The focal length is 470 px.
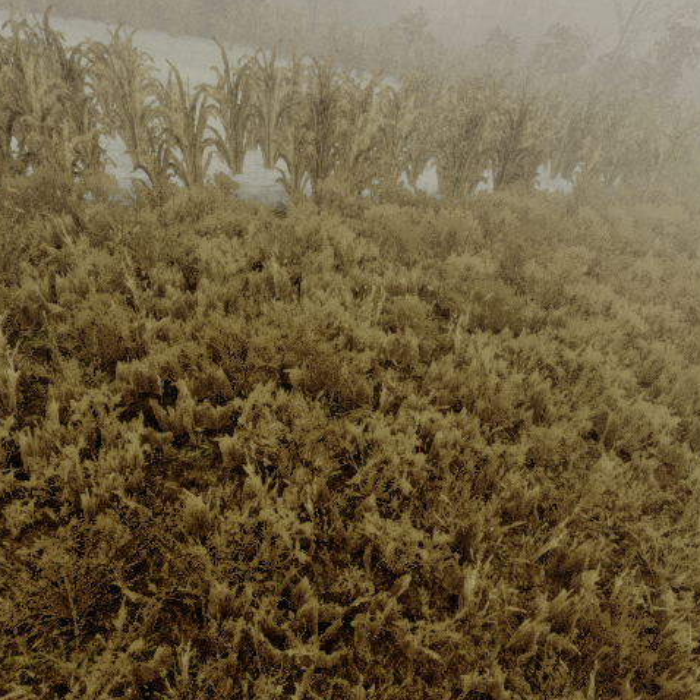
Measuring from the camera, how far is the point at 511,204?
7.97 metres

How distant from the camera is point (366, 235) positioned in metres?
6.63

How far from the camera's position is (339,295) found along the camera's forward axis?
5.04 metres

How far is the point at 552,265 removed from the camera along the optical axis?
592 centimetres

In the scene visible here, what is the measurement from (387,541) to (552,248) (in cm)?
534

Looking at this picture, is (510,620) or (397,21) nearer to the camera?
(510,620)

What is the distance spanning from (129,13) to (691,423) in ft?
83.6

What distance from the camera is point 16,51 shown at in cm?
596

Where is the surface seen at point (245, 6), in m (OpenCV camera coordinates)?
(-4.43, -14.86, 20.69)

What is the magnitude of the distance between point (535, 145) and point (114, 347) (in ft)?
27.7

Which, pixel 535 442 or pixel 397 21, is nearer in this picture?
pixel 535 442

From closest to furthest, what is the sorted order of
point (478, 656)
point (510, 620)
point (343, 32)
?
point (478, 656), point (510, 620), point (343, 32)

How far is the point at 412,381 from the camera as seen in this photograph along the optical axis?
14.8 ft

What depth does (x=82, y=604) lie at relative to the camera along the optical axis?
2620mm

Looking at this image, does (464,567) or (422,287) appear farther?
(422,287)

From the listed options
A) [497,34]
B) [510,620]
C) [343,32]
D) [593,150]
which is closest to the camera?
[510,620]

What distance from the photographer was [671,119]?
1618 centimetres

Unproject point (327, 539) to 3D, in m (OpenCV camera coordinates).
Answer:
(-0.13, 1.23, 3.07)

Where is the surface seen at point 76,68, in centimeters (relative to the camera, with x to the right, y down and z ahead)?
(-383, -400, 700)

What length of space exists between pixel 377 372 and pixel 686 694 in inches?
119

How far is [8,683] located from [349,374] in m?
2.69

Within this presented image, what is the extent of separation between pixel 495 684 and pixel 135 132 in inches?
339

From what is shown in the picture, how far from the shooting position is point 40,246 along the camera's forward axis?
4812 mm
